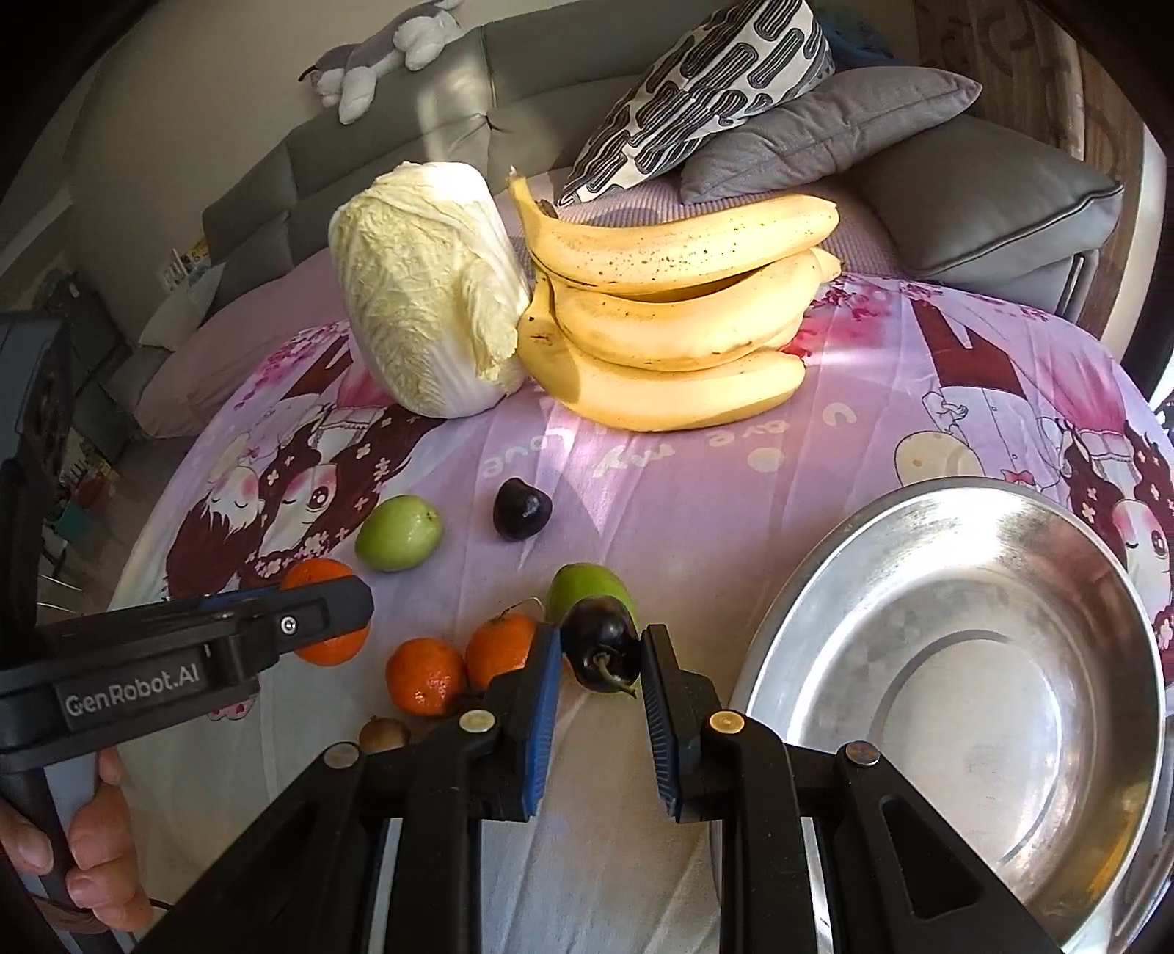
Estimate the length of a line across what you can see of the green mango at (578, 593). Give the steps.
True size ≈ 3.4 cm
Edges: (547, 592), (630, 595)
Size in pixels = √((630 - 547)² + (595 - 592)²) = 83 px
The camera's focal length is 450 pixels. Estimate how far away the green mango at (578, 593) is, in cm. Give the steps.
Distance from the camera = focal length × true size / size in pixels = 450 × 3.4 / 83 = 18.4 cm
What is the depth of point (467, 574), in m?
0.22
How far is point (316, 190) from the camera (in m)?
0.92
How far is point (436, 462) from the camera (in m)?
0.28
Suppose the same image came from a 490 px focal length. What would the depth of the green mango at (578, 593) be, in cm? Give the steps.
Distance from the camera = focal length × true size / size in pixels = 490 × 3.4 / 83 = 20.1 cm
